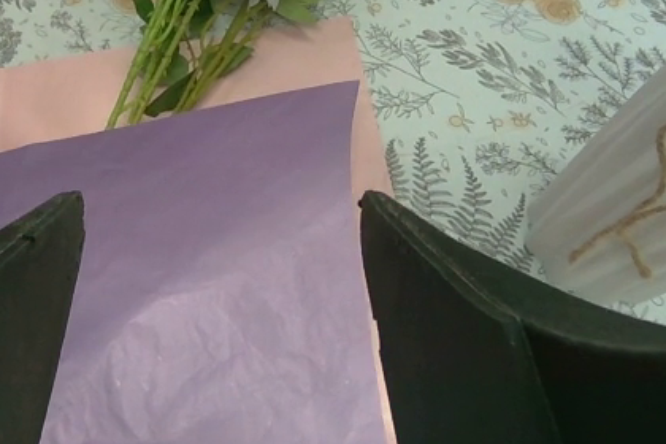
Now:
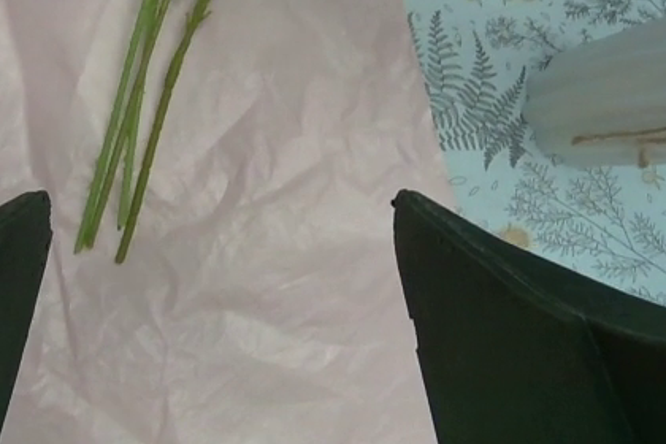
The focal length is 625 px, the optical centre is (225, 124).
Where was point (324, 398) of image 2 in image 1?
out of view
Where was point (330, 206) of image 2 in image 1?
[304, 343]
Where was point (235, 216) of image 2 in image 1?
[197, 348]
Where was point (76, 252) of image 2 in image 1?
hidden
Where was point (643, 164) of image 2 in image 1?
[642, 272]
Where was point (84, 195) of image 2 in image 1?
hidden
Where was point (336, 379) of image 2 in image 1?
out of view
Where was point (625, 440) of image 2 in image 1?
on the gripper
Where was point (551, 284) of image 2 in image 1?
on the gripper
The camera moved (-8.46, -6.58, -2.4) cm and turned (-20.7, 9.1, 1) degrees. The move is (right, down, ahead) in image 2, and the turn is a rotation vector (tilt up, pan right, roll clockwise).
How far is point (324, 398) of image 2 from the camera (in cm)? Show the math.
Match in image 1: out of view, so can't triangulate
Depth ≈ 41.0 cm
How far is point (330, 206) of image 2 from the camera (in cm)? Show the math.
Match in image 1: (304, 343)
Lens distortion: small
Without the rotation = (304, 343) rotated by (20.7, -9.1, -1) degrees = (203, 107)
Disparity in x = 203 − 330 = -127 px
Pixels from centre = 203 − 225 = -22 px
Depth = (focal length × move right − pixels from centre × move ahead) / disparity = (625 × (-8.46) − (-22) × (-2.4)) / (-127) = (-5287.5 − 52.8) / (-127) = -5340.3 / (-127) = 42.0 cm
